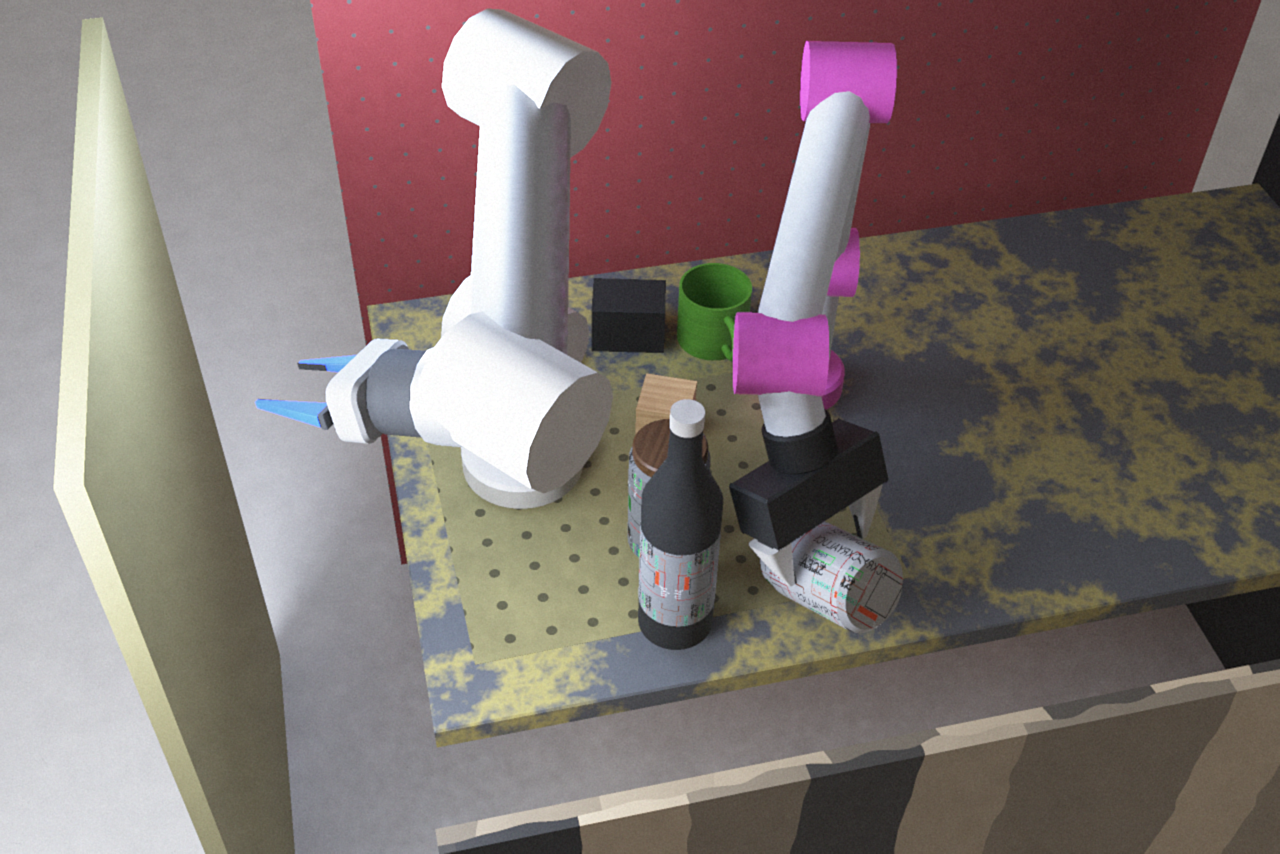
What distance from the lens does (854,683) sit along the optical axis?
224.3 centimetres

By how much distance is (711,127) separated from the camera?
1903 mm

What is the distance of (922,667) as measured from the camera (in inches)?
89.22

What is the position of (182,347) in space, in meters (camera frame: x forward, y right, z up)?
(1.675, -0.532, 0.092)

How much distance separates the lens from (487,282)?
3.701ft

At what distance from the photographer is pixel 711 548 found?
52.90 inches

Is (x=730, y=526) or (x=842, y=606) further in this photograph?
(x=730, y=526)

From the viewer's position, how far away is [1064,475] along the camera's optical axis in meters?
1.614

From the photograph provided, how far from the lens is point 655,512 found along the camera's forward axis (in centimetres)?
130.9

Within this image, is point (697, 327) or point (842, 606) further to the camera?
point (697, 327)

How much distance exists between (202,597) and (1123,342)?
1121 mm

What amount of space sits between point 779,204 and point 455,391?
1.047 meters

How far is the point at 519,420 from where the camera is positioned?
104.7 centimetres

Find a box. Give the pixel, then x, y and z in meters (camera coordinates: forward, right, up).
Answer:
[628,315], at (1.697, -0.014, 0.131)

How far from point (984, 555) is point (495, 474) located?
20.83 inches

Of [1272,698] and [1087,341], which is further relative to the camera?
[1087,341]

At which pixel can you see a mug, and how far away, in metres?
(710, 324), 1.692 metres

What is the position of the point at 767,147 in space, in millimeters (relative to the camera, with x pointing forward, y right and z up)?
(1948, 172, 378)

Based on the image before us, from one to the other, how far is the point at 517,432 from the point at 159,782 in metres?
1.323
